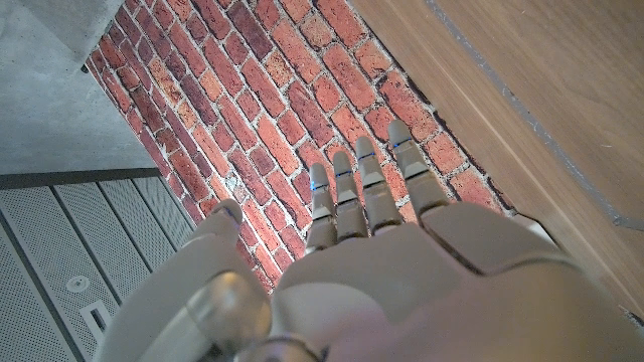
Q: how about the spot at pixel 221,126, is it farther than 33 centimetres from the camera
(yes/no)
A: Yes
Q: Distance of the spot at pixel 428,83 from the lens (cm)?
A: About 48.4 centimetres
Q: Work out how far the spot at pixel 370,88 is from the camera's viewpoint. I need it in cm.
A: About 58.8 centimetres
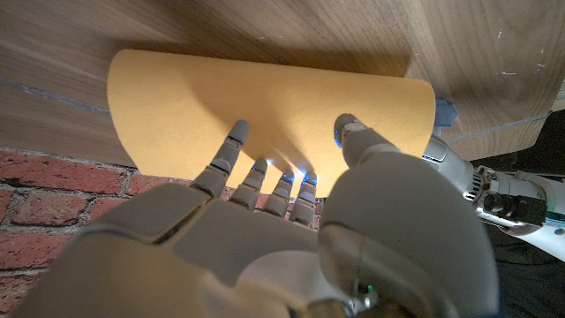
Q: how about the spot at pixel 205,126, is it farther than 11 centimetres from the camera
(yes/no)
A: Yes
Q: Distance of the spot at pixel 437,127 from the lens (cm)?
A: About 28.9 centimetres
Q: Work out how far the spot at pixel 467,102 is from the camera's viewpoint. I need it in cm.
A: About 30.2 centimetres
